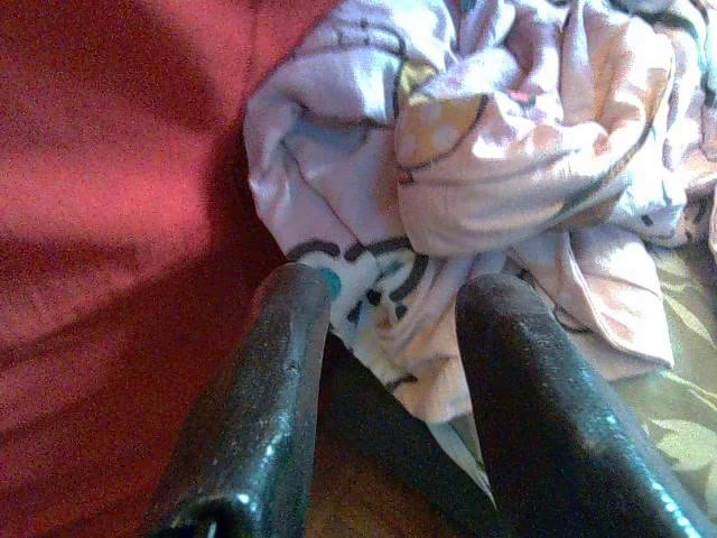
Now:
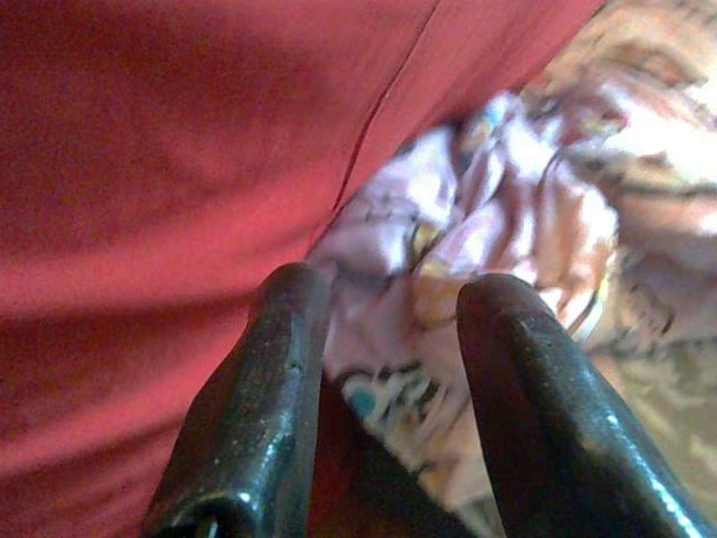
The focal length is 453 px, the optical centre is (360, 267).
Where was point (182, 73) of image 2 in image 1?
out of view
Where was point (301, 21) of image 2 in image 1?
out of view
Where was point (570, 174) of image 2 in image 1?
[605, 10]
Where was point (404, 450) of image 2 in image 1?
[379, 360]
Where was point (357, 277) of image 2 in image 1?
[322, 125]
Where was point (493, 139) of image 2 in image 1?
out of view
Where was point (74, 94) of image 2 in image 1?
out of view
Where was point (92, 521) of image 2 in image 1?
out of view
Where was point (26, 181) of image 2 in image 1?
out of view
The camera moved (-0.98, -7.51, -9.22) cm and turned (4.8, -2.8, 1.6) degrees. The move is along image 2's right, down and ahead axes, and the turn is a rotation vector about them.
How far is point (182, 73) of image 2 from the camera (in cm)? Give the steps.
Same point in image 1: out of view, so can't triangulate
Depth: about 10.4 cm
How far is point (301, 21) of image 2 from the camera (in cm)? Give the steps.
Same point in image 1: out of view, so can't triangulate
Depth: about 12.5 cm
